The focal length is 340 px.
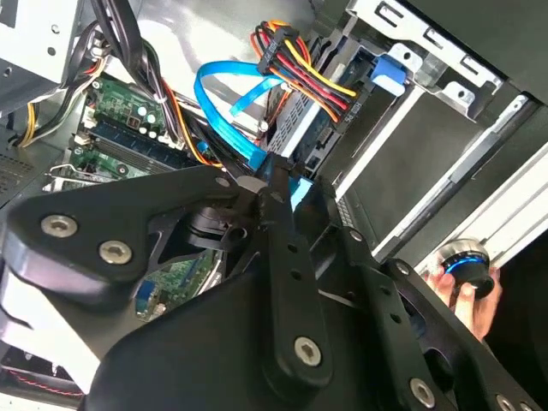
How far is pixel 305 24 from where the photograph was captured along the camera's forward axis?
28.9 cm

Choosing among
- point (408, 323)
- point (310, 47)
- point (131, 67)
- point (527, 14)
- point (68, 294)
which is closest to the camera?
point (68, 294)

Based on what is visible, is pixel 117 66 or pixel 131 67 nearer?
pixel 131 67

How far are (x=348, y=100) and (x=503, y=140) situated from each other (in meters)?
0.080

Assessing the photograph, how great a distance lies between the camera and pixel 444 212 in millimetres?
188

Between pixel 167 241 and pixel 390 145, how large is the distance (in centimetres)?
24.0

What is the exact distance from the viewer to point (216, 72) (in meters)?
0.183

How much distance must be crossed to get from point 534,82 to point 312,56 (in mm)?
133

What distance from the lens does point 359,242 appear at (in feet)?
0.395

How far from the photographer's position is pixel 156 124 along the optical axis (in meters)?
0.315

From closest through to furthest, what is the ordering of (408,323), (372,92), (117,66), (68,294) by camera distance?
(68,294)
(408,323)
(372,92)
(117,66)

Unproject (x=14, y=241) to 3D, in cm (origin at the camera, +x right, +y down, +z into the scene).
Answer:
(-4.7, 0.7, 6.1)

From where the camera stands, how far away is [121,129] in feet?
1.020

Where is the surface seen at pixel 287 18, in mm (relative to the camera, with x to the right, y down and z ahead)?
(13, -158, 287)

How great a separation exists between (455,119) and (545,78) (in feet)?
0.220

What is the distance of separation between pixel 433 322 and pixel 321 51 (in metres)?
0.177

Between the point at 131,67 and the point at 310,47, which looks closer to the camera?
the point at 131,67

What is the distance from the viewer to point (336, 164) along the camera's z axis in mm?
194

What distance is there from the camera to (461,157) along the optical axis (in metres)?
0.177

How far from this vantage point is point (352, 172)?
194 mm

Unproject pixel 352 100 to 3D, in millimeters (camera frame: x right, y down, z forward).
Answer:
(39, -51, 167)

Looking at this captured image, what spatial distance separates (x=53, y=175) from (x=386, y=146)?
0.303 meters
